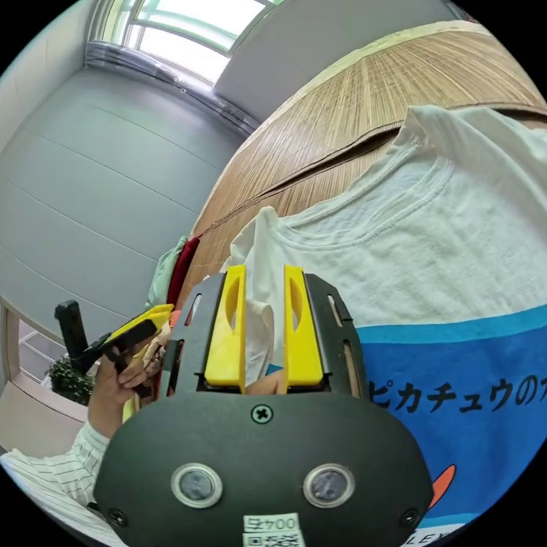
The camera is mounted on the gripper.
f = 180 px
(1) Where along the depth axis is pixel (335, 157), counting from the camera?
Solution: approximately 23.1 centimeters
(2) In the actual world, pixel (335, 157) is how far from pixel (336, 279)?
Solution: approximately 19.4 centimeters
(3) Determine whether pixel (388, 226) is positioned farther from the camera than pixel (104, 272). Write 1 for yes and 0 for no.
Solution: 0
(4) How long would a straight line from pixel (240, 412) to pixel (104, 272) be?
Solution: approximately 195.8 centimeters
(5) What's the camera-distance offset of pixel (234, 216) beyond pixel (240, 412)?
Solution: approximately 44.5 centimeters
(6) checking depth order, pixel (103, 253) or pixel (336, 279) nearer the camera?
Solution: pixel (336, 279)
